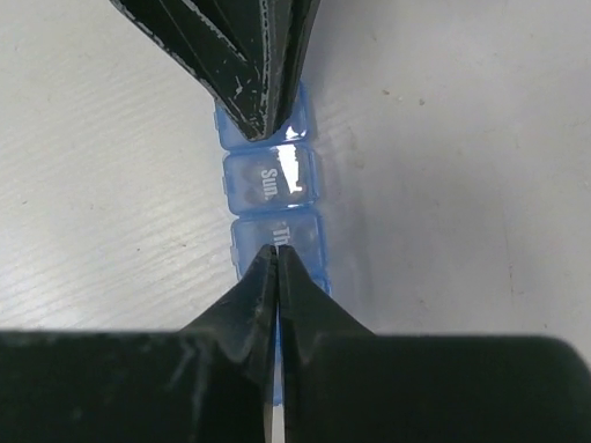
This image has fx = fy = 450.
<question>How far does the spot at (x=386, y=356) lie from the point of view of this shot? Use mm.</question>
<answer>35mm</answer>
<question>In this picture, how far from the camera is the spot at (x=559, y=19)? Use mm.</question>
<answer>193mm</answer>
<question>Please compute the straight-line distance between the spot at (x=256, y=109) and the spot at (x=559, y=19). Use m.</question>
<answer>0.142m</answer>
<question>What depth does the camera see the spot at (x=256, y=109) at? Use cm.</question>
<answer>15.7cm</answer>
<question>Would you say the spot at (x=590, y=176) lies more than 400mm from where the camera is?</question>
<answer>no</answer>
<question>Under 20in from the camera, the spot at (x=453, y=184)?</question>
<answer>yes</answer>
